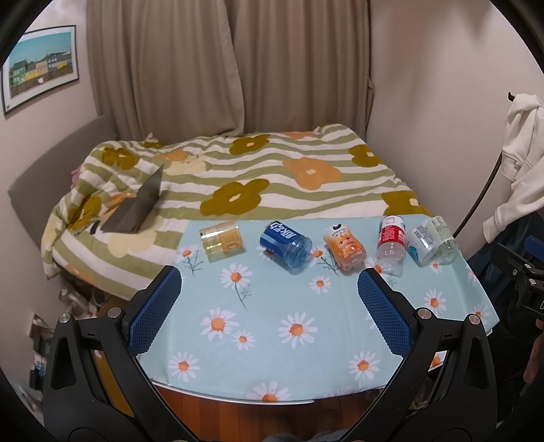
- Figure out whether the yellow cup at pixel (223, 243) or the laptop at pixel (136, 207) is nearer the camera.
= yellow cup
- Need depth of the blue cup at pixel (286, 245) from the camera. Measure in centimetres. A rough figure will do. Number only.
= 38
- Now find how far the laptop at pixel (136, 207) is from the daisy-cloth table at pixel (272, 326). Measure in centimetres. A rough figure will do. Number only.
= 67
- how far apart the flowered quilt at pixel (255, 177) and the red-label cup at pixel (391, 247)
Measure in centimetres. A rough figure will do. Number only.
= 72
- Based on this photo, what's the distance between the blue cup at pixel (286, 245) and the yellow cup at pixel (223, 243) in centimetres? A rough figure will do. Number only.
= 13
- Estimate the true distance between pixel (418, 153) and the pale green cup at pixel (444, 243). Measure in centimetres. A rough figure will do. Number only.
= 79
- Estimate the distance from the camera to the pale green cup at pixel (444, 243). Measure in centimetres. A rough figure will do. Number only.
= 35
